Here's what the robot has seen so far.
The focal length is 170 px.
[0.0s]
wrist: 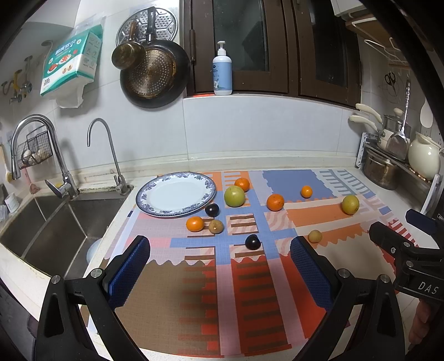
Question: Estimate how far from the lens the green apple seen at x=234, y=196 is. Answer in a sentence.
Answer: Relative to the camera, the green apple seen at x=234, y=196 sits at a depth of 37.9 cm.

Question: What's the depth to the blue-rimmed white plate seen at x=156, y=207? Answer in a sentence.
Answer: The z-distance from the camera to the blue-rimmed white plate seen at x=156, y=207 is 39.7 cm.

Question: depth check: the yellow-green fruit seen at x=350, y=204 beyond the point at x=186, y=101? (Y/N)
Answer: N.

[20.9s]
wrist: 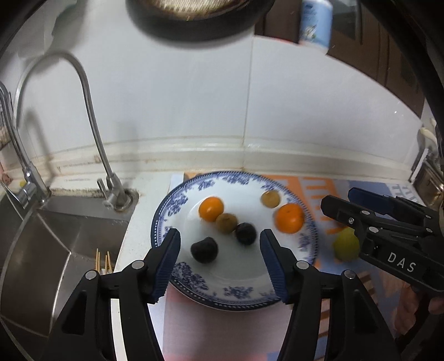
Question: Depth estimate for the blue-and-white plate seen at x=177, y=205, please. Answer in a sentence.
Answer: The camera is separated from the blue-and-white plate seen at x=177, y=205 by 23.5 cm.

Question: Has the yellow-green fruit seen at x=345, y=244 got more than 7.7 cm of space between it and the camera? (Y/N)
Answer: Y.

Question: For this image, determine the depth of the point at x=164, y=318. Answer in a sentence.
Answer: The estimated depth of the point at x=164, y=318 from the camera is 12.8 cm.

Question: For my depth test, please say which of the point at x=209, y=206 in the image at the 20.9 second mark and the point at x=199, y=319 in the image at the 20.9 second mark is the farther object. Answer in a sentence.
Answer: Of the point at x=209, y=206 in the image at the 20.9 second mark and the point at x=199, y=319 in the image at the 20.9 second mark, the one sitting further away is the point at x=209, y=206 in the image at the 20.9 second mark.

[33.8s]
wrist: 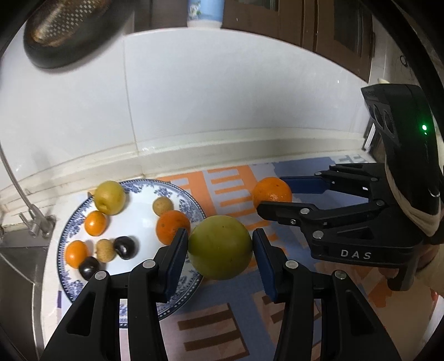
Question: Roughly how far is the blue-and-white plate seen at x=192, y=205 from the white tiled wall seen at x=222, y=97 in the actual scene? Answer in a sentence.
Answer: Measured in 3D, the distance from the blue-and-white plate seen at x=192, y=205 to the white tiled wall seen at x=222, y=97 is 18.1 cm.

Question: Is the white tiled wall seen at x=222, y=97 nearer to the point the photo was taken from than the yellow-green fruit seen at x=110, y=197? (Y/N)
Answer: N.

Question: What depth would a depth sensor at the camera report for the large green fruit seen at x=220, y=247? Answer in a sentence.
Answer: Measured from the camera, the large green fruit seen at x=220, y=247 is 10.5 cm away.

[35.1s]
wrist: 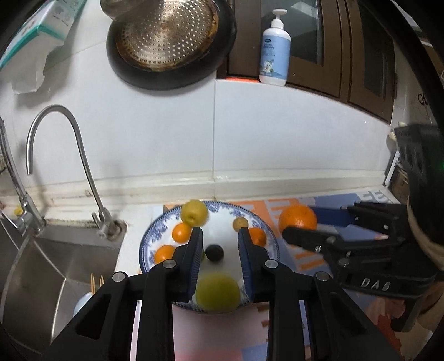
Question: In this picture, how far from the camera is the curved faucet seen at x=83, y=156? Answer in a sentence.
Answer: The curved faucet seen at x=83, y=156 appears at a camera distance of 19.5 cm.

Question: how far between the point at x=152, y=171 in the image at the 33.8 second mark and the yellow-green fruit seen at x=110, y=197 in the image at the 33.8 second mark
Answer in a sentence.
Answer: Measured in 3D, the distance from the point at x=152, y=171 in the image at the 33.8 second mark to the yellow-green fruit seen at x=110, y=197 in the image at the 33.8 second mark is 10.8 cm.

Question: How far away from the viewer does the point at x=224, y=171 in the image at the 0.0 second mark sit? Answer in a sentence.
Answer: The picture puts the point at x=224, y=171 in the image at the 0.0 second mark at a depth of 55.6 cm.

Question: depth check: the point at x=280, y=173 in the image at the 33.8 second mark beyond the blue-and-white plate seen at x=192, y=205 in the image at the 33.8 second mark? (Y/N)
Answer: Y.

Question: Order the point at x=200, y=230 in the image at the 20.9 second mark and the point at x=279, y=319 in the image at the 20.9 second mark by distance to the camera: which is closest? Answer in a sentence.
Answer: In the comparison between the point at x=200, y=230 in the image at the 20.9 second mark and the point at x=279, y=319 in the image at the 20.9 second mark, the closer to the camera is the point at x=279, y=319 in the image at the 20.9 second mark.

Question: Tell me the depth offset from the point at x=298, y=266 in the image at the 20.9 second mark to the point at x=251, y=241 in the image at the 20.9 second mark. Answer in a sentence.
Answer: The depth of the point at x=251, y=241 in the image at the 20.9 second mark minus the depth of the point at x=298, y=266 in the image at the 20.9 second mark comes out to 11.7 cm.

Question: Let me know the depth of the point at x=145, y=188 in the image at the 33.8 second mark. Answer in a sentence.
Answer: The camera is separated from the point at x=145, y=188 in the image at the 33.8 second mark by 24.6 cm.

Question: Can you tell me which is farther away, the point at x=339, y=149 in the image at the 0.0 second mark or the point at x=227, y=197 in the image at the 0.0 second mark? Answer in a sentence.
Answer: Between the point at x=339, y=149 in the image at the 0.0 second mark and the point at x=227, y=197 in the image at the 0.0 second mark, the more distant from the lens is the point at x=339, y=149 in the image at the 0.0 second mark.

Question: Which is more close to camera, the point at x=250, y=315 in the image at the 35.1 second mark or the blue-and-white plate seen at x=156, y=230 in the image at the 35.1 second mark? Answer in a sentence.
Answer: Of the point at x=250, y=315 in the image at the 35.1 second mark and the blue-and-white plate seen at x=156, y=230 in the image at the 35.1 second mark, the lower depth value goes to the point at x=250, y=315 in the image at the 35.1 second mark.

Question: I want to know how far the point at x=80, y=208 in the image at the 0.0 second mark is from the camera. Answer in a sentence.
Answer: Relative to the camera, the point at x=80, y=208 in the image at the 0.0 second mark sits at a depth of 48.7 cm.

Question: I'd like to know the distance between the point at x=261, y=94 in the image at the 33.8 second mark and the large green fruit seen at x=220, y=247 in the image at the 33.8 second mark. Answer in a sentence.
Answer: As the crow flies, the point at x=261, y=94 in the image at the 33.8 second mark to the large green fruit seen at x=220, y=247 in the image at the 33.8 second mark is 27.5 cm.

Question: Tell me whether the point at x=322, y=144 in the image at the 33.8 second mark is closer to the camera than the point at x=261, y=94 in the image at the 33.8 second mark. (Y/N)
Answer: N.

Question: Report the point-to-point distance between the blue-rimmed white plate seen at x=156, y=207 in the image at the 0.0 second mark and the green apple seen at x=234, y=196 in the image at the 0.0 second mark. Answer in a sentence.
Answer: The distance separating the blue-rimmed white plate seen at x=156, y=207 in the image at the 0.0 second mark and the green apple seen at x=234, y=196 in the image at the 0.0 second mark is roughly 19.3 cm.

